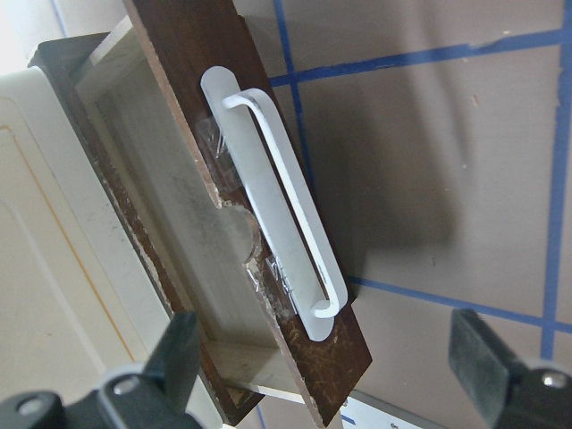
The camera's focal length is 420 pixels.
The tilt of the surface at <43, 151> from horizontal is 86°.
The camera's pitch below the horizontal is 40°.
